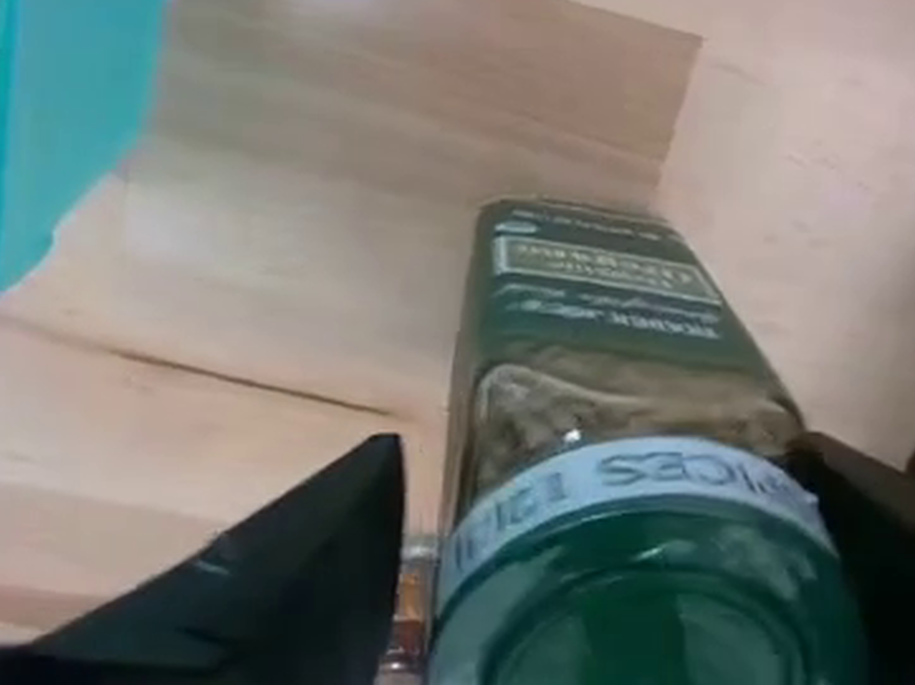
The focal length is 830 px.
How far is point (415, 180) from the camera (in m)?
0.17
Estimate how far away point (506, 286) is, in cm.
12.5
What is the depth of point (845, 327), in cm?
18.8
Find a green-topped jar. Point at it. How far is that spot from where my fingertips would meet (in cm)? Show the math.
Where the fingertips would meet: at (617, 474), depth ≈ 10.9 cm
Green-topped jar: at (645, 653), depth ≈ 7.9 cm
Ahead = object depth - fingertip depth = 7.9 - 10.9 = -3.0 cm
Right of the fingertips ≈ 0.0 cm
Down from the fingertips ≈ 1.2 cm
Total distance = √(ahead² + right² + down²) = √((-3.0)² + 0.0² + 1.2²) = 3.2 cm
